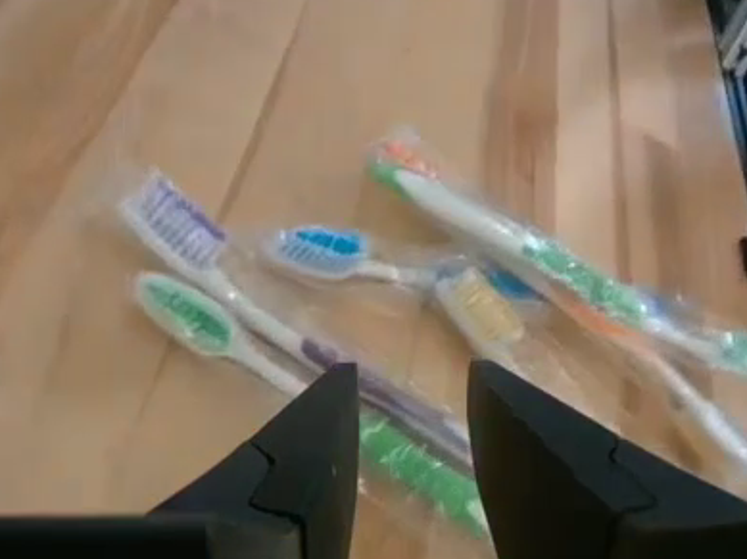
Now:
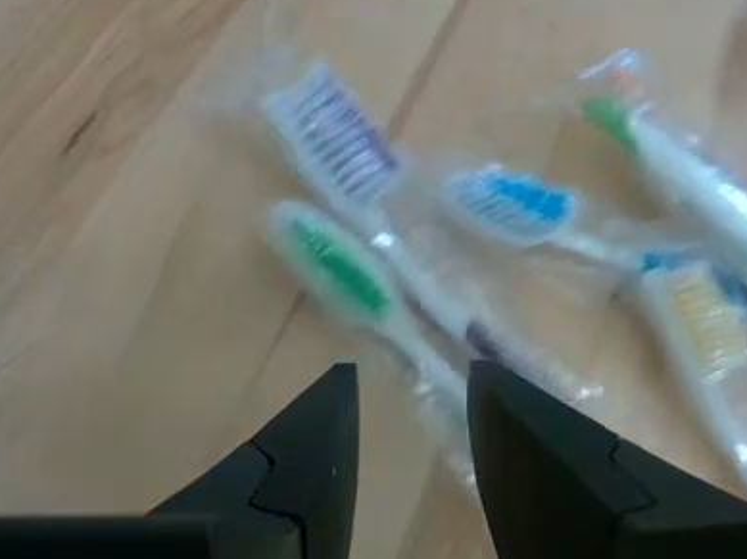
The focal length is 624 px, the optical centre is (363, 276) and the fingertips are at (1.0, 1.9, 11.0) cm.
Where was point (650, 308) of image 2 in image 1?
[446, 308]
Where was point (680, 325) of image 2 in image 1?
[468, 316]
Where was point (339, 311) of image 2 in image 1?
[198, 347]
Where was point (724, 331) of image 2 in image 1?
[501, 314]
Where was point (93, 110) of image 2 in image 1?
out of view
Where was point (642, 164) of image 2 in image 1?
[415, 204]
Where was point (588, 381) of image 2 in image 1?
[411, 370]
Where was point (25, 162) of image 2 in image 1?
out of view
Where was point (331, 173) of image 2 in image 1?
[174, 249]
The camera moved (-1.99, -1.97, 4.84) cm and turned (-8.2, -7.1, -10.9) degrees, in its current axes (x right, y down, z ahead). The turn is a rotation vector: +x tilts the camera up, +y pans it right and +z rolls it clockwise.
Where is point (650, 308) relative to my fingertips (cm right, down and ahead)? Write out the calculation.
Same point in image 1: (446, 308)
Lens distortion: small
Corrected for the turn = (446, 308) rotated by (8.2, 7.1, 10.9) degrees = (527, 242)
Shift in x = 527 - 650 = -123 px
Pixels from centre = 527 - 363 = 164 px
Depth = (focal length * move right - pixels from centre * move ahead) / shift = (624 * (-1.99) - 164 * 4.84) / (-123) = (-1241.76 - 793.76) / (-123) = -2035.52 / (-123) = 16.5 cm
Right of the camera = (x - centre x) * depth / focal length = (650 - 363) * 16.5 / 624 = 7.6 cm
Down from the camera = (y - centre y) * depth / focal length = (308 - 276) * 16.5 / 624 = 0.8 cm
From the fingertips = (right, down, depth) - fingertips = (7.6, 0.8, 16.5) - (1.0, 1.9, 11.0) = (6.6, -1.1, 5.5) cm
Between the fingers? no
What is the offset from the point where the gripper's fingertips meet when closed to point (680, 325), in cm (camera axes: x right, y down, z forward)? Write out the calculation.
Same point in image 1: (468, 316)
Lens distortion: small
Corrected for the turn = (468, 316) rotated by (8.2, 7.1, 10.9) degrees = (548, 254)
Shift in x = 548 - 680 = -132 px
Pixels from centre = 548 - 363 = 185 px
Depth = (focal length * move right - pixels from centre * move ahead) / shift = (624 * (-1.99) - 185 * 4.84) / (-132) = (-1241.76 - 895.4) / (-132) = -2137.16 / (-132) = 16.2 cm
Right of the camera = (x - centre x) * depth / focal length = (680 - 363) * 16.2 / 624 = 8.2 cm
Down from the camera = (y - centre y) * depth / focal length = (325 - 276) * 16.2 / 624 = 1.3 cm
From the fingertips = (right, down, depth) - fingertips = (8.2, 1.3, 16.2) - (1.0, 1.9, 11.0) = (7.2, -0.6, 5.2) cm
Between the fingers? no
